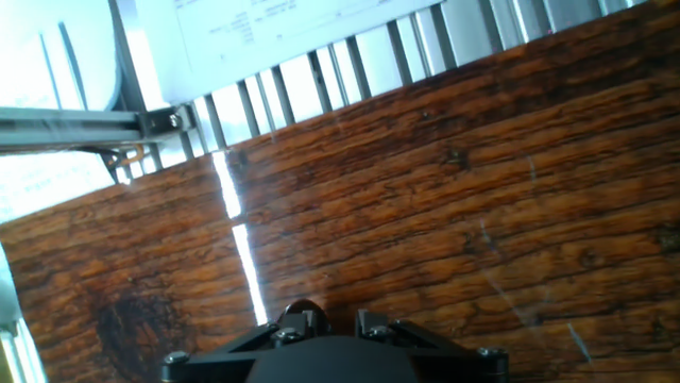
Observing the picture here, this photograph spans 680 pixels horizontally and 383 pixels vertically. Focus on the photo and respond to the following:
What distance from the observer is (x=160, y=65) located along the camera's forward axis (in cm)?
49.7

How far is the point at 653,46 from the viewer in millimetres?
371

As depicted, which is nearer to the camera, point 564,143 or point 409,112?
point 564,143

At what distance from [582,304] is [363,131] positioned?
237 mm

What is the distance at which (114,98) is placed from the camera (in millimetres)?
501

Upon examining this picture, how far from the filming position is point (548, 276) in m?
0.406

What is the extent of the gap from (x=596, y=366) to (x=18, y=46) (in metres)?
0.671

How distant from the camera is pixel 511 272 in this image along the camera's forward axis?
16.33 inches

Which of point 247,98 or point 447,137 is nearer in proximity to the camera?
point 447,137

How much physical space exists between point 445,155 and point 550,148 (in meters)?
0.085

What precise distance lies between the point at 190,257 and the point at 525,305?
1.089ft

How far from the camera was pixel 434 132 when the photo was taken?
0.424m

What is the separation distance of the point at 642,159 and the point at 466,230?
14.6 centimetres

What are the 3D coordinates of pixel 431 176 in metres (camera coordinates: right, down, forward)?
(0.079, -0.010, 0.427)

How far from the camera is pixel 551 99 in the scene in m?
0.394

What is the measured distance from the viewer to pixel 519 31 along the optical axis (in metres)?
0.398

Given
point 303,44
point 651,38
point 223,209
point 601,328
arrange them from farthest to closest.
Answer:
point 223,209, point 303,44, point 601,328, point 651,38

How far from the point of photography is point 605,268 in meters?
0.393

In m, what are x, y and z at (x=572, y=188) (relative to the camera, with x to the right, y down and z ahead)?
(0.188, 0.001, 0.395)

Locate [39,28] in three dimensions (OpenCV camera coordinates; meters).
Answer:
(-0.336, -0.176, 0.533)

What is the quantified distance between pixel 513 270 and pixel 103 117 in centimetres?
38.4

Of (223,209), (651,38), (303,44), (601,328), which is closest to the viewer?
(651,38)

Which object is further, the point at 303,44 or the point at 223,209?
the point at 223,209
